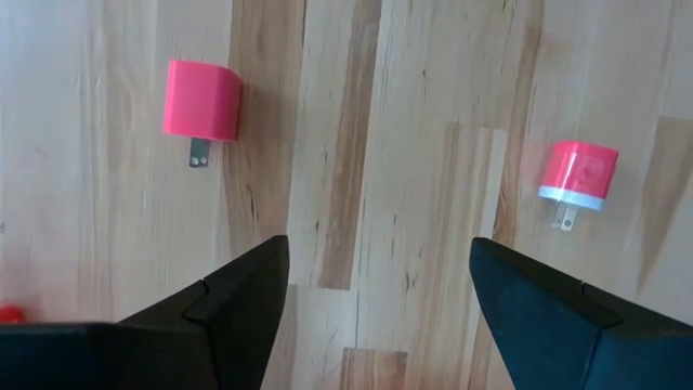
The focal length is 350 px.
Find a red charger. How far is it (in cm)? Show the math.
Location: (203, 85)
Endpoints: (196, 167), (206, 64)
Size in the image = √((206 - 196)² + (167 - 64)²) = 103 px
Real size ≈ 5.6 cm
Distance = focal length × real size / size in the image = 350 × 5.6 / 103 = 19.0 cm
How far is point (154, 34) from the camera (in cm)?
20.7
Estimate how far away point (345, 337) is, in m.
0.232
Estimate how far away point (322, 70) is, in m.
0.212
